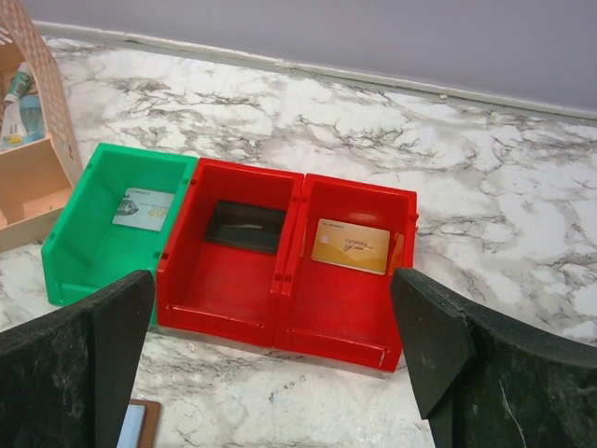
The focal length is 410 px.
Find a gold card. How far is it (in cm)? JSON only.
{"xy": [351, 245], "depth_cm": 47.5}
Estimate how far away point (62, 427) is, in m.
0.09
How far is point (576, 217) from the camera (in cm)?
50.0
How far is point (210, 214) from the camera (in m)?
0.49
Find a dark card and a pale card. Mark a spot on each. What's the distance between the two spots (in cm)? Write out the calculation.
Dark card: pixel (244, 225), depth ≈ 48.7 cm
Pale card: pixel (144, 207), depth ≈ 50.3 cm
Gap in the image plane ≈ 13.0 cm
Depth gap = 50.3 − 48.7 = 1.6 cm
Straight-line distance = √(gap in the image plane² + depth gap²) = √(13.0² + 1.6²) = 13.1 cm
